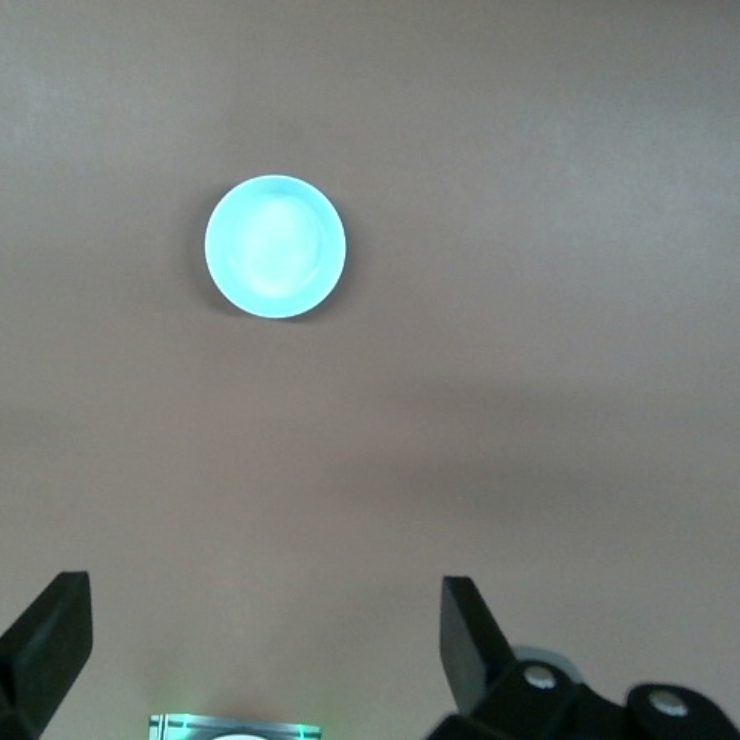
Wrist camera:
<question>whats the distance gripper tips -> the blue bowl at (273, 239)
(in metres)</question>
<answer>About 0.424 m</answer>
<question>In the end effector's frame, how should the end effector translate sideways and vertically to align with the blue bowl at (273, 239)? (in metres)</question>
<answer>Left: 0.019 m / up: 0.136 m</answer>
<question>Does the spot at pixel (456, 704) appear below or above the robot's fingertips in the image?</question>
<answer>Below</answer>
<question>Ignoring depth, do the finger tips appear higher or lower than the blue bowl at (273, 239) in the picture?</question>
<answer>Lower</answer>
